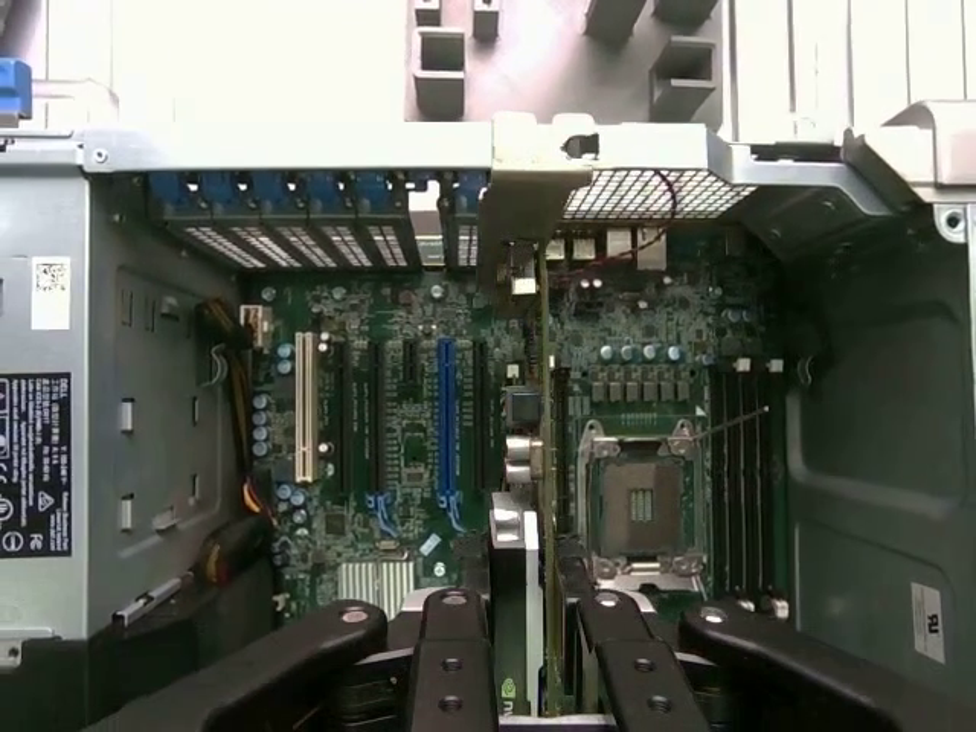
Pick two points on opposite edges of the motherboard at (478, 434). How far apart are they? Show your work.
True size ≈ 30.6 cm
Endpoints: (252, 451), (761, 414)
Apparent size = √((761 − 252)² + (451 − 414)²) = 510 px
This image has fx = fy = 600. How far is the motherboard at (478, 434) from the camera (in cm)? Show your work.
Depth = focal length × true size / apparent size = 600 × 30.6 / 510 = 36.0 cm
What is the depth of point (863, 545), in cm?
29.8
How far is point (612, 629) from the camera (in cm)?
9.9
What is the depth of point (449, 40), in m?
0.347
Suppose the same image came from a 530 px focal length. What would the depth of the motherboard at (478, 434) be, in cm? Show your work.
Depth = focal length × true size / apparent size = 530 × 30.6 / 510 = 31.8 cm
